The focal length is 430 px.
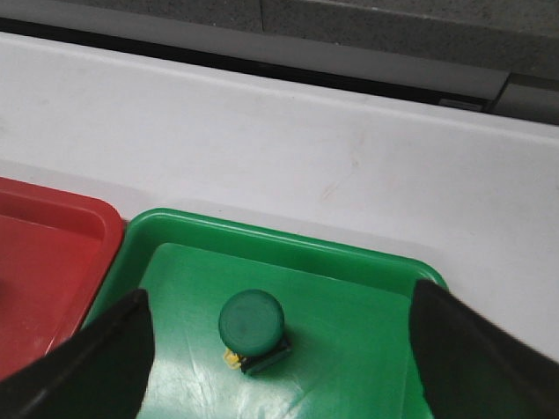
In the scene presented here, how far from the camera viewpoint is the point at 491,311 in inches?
12.45

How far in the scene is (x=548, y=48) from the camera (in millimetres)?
329

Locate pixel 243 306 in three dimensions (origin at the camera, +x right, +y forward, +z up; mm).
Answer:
(-21, 248, -56)

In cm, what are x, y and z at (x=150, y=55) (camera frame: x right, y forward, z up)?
(-14.0, 47.2, 16.9)

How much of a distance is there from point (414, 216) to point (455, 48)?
141 mm

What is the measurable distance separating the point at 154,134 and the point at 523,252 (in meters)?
0.337

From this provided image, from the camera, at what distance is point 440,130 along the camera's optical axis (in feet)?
1.304

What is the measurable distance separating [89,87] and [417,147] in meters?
0.339

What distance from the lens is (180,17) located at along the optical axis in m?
0.410

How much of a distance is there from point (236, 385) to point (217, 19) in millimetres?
315

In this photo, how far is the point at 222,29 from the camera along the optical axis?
1.357ft

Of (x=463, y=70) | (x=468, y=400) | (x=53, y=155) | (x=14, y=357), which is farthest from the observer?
(x=53, y=155)

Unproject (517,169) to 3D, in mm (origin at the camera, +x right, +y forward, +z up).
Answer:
(206, 374, 35)

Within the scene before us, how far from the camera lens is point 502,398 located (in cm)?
7.3

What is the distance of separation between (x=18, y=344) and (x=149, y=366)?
27.0cm

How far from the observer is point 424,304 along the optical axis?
10.5 centimetres

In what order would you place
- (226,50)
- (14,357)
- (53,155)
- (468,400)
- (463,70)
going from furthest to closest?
(226,50) → (53,155) → (463,70) → (14,357) → (468,400)

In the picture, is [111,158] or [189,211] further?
[111,158]

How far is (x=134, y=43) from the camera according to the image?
0.461 metres

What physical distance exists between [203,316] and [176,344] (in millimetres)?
27

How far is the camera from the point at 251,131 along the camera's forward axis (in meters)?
0.411

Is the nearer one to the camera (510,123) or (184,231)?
(184,231)

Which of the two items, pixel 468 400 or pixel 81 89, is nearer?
pixel 468 400
